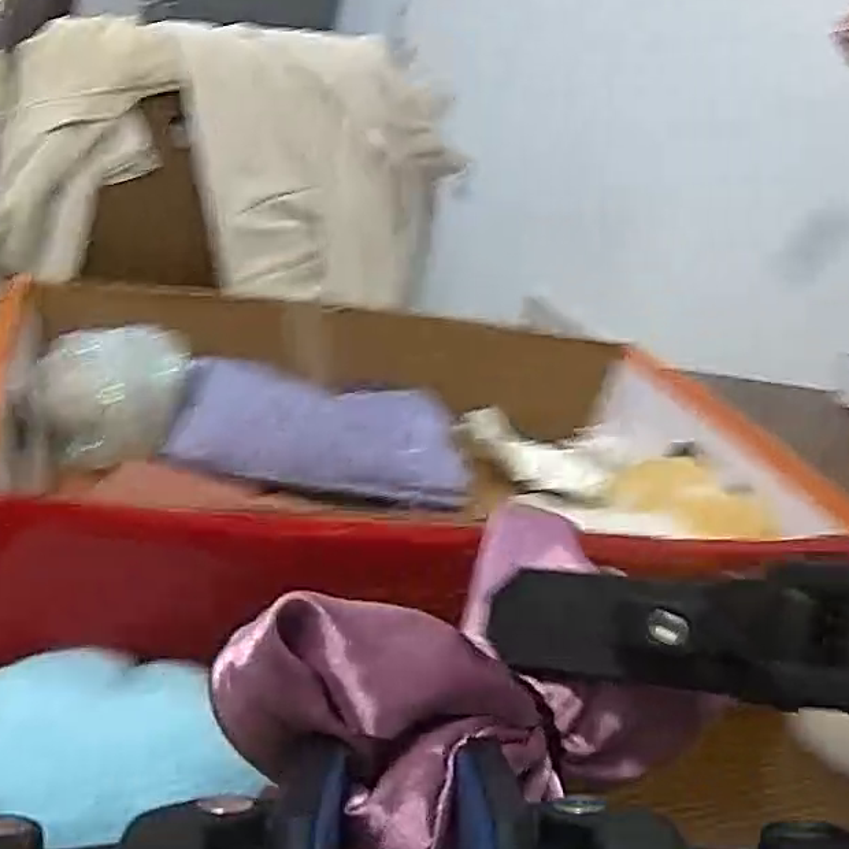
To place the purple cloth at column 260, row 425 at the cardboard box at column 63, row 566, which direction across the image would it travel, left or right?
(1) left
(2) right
(1) left
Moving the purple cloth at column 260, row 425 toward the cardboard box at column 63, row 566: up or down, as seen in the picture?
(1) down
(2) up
(1) down
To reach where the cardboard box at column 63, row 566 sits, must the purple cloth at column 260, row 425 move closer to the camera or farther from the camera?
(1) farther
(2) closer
(2) closer
